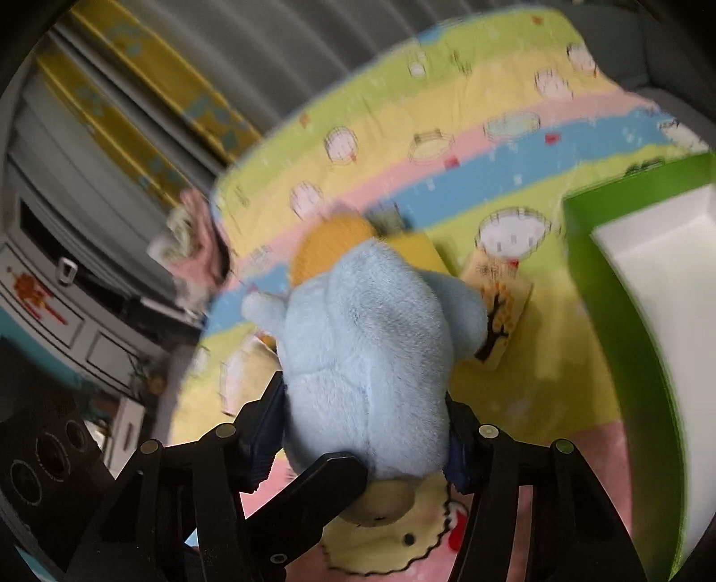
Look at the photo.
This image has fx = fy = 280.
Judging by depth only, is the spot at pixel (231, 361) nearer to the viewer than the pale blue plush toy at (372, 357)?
no
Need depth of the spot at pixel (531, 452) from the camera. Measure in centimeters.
approximately 7cm
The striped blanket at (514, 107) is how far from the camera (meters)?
approximately 0.34m
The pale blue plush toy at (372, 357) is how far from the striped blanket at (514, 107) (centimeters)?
approximately 54cm
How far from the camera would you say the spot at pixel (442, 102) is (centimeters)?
approximately 40cm
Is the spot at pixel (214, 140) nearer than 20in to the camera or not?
no
